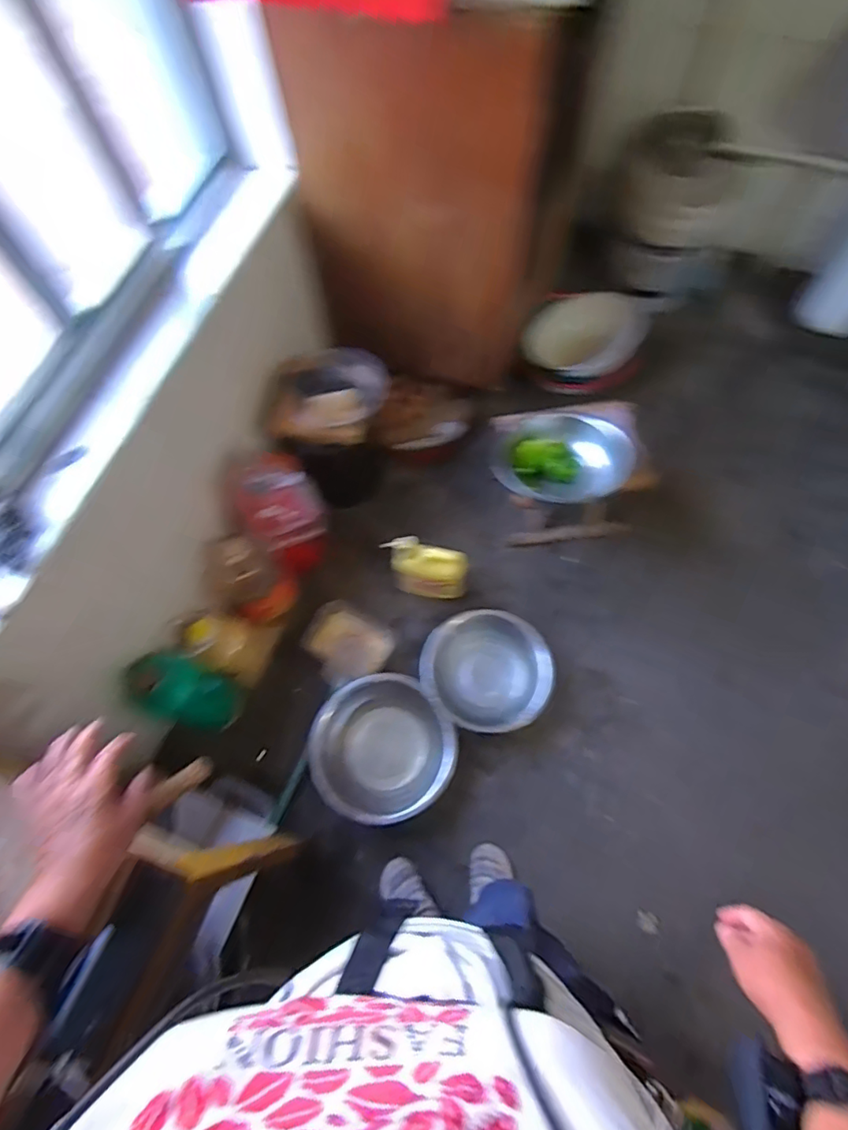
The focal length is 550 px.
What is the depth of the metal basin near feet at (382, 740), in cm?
126.2
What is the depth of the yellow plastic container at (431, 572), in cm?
128.0
